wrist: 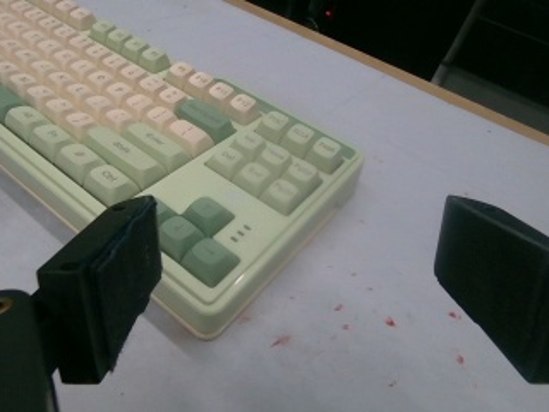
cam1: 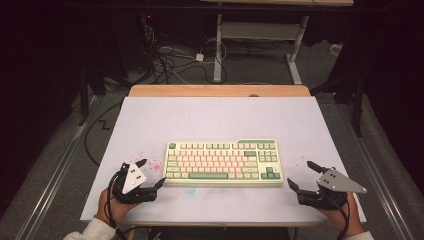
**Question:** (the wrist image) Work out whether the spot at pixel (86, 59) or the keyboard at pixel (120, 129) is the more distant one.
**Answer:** spot at pixel (86, 59)

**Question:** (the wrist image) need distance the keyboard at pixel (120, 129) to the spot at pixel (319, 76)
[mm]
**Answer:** 251

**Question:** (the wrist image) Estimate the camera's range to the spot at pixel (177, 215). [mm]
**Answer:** 179

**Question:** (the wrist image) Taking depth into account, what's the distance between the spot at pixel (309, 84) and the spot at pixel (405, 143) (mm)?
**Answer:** 115

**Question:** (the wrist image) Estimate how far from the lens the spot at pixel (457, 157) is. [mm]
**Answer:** 336

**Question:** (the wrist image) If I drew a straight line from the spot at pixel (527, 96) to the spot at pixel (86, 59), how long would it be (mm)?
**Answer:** 1630

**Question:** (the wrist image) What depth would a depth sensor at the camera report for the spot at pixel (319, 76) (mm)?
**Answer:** 401

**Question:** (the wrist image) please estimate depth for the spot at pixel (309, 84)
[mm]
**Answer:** 379

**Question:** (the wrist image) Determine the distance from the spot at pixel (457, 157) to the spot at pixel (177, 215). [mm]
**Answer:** 267

